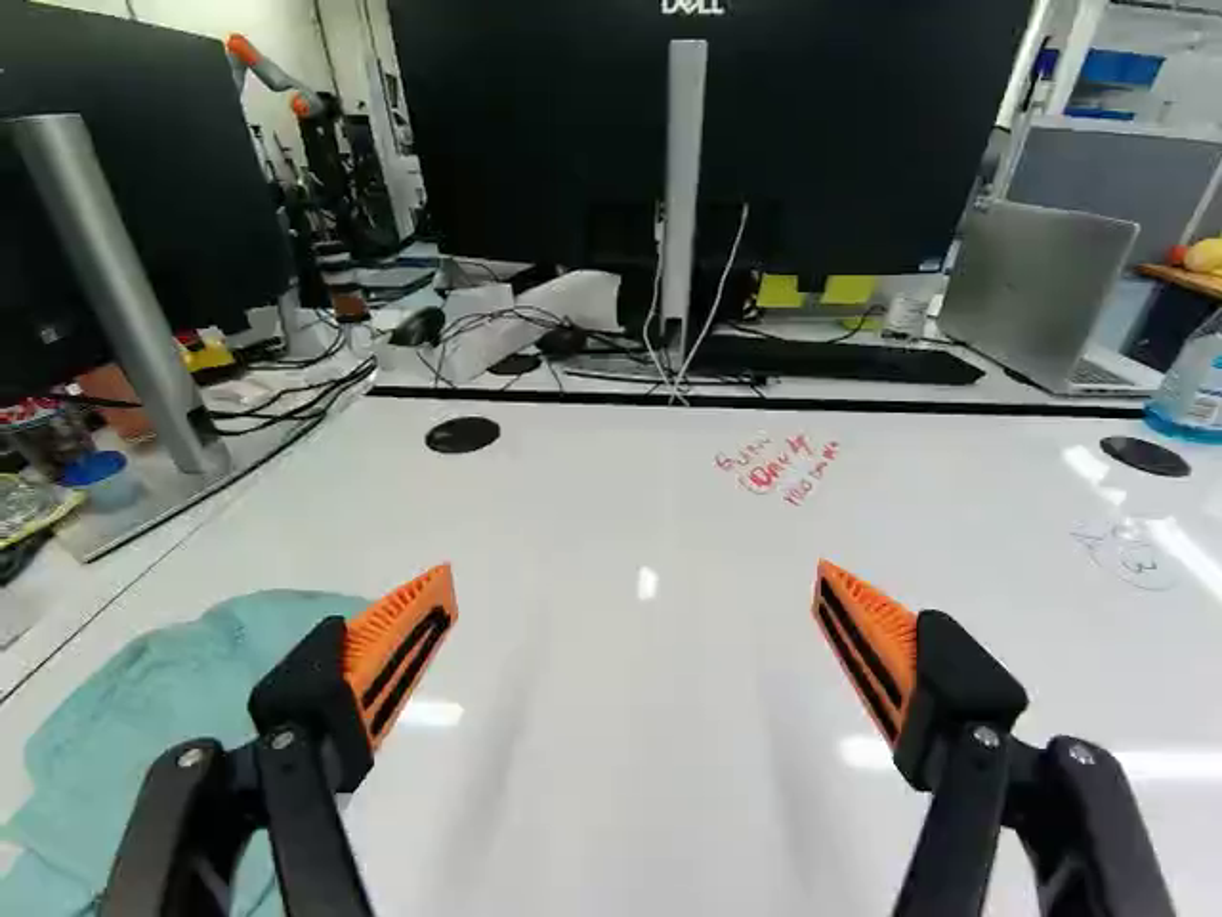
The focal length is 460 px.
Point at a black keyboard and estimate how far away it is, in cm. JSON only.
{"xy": [722, 354], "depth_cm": 69.1}
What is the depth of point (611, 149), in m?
0.591
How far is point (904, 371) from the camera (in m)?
0.676
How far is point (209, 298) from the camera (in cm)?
58.1
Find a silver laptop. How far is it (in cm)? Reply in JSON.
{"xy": [1037, 268], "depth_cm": 65.2}
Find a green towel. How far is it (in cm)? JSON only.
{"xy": [176, 686], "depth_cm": 25.6}
